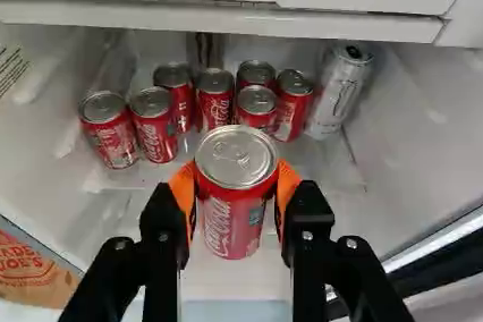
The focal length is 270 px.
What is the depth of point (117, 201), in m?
0.468
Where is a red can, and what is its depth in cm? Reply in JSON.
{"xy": [104, 115], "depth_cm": 31.8}
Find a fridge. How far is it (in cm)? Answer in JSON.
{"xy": [460, 141], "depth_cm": 24.0}
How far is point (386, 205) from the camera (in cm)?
34.7
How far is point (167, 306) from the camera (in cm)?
9.6
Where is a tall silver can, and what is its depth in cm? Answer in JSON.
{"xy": [347, 65], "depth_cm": 33.7}
